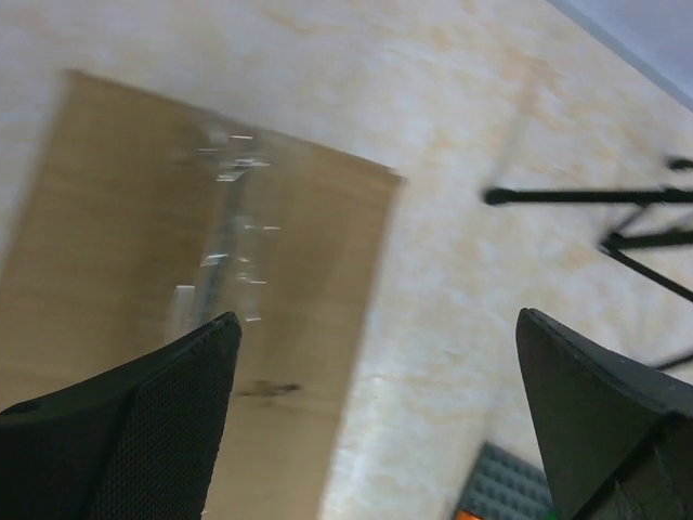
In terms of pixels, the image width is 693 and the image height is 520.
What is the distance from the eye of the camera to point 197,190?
199 millimetres

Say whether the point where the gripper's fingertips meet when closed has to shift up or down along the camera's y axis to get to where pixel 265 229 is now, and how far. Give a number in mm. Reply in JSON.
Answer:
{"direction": "up", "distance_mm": 33}

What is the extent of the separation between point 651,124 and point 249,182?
54.3cm

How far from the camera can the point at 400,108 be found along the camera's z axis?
1.433 ft

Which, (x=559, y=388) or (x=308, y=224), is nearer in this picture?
(x=559, y=388)

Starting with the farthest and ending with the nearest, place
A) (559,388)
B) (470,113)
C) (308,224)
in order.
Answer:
(470,113) > (308,224) > (559,388)

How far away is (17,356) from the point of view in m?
0.180

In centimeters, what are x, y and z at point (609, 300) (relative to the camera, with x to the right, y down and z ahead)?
(29.5, 4.6, 50.2)

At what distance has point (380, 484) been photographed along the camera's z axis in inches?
16.30

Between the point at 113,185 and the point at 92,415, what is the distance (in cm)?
13.8

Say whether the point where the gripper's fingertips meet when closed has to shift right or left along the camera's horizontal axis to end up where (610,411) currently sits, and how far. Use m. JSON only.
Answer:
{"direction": "right", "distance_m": 0.040}

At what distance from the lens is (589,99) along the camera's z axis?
508 millimetres

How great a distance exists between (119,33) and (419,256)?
0.996 ft

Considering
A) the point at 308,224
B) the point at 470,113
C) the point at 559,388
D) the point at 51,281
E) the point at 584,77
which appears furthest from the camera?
the point at 584,77

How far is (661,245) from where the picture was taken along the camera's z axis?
42.9cm

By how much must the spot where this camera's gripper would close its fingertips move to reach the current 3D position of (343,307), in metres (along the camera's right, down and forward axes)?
(-0.012, 0.003, 0.070)

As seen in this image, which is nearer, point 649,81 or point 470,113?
point 470,113

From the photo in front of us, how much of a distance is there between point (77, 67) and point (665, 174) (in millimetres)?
616

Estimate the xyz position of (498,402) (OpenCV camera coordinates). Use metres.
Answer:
(0.151, 0.141, 0.453)

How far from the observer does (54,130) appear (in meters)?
0.187

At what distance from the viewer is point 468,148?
1.498 ft

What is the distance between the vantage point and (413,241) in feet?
1.424

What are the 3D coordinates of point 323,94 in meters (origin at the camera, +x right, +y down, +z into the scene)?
(-0.020, -0.146, 0.415)

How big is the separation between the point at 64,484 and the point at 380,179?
0.183 m

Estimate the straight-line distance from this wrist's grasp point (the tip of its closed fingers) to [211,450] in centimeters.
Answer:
6.0

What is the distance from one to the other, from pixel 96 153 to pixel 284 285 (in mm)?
90

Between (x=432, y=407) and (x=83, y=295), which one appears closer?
(x=83, y=295)
